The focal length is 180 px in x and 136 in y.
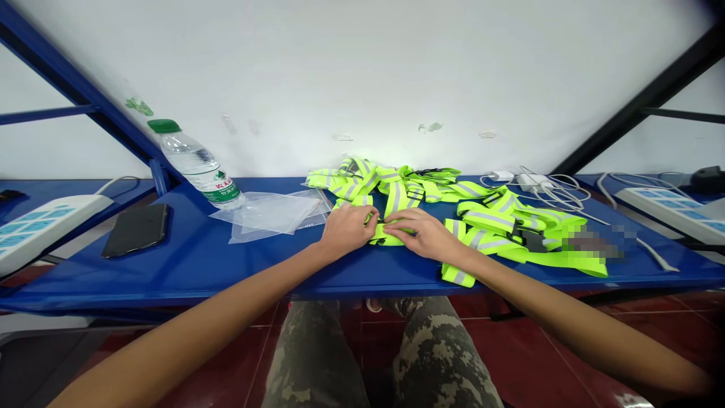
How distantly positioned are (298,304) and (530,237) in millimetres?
558

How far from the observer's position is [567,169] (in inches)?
21.22

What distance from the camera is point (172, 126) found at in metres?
0.274

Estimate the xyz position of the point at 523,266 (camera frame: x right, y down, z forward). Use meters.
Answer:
(0.271, 0.138, 0.299)

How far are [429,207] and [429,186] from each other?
0.261 ft

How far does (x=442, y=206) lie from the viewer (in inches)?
16.92

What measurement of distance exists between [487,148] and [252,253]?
2.891 ft

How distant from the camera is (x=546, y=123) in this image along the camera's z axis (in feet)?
1.603

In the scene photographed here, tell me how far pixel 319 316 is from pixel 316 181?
0.437 meters

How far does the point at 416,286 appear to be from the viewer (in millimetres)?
279

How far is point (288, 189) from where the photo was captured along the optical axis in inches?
21.41

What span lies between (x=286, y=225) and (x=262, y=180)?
0.292m

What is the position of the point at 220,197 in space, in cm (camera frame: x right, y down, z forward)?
(-29.6, -2.0, 37.0)

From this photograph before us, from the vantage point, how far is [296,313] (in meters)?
0.442

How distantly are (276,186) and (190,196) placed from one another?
0.941 ft

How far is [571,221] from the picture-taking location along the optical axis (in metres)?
0.335

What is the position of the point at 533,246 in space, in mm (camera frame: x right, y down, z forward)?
(292, 95, 303)

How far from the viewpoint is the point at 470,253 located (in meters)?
0.246
